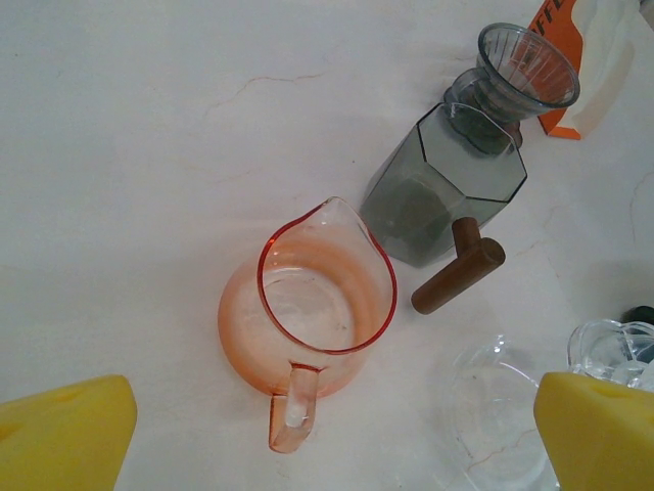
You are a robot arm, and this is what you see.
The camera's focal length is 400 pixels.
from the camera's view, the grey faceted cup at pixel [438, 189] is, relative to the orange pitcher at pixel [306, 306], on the right.
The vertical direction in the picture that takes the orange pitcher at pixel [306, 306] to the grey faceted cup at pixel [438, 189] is up.
